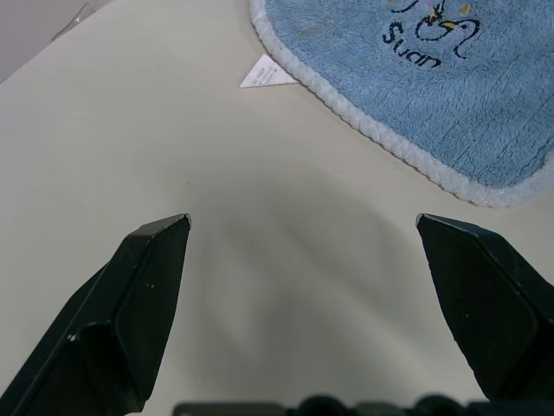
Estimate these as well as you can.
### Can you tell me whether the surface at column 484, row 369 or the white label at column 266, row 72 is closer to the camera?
the surface at column 484, row 369

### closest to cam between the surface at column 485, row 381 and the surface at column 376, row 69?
the surface at column 485, row 381

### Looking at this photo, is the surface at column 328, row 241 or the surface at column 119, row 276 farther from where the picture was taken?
the surface at column 328, row 241

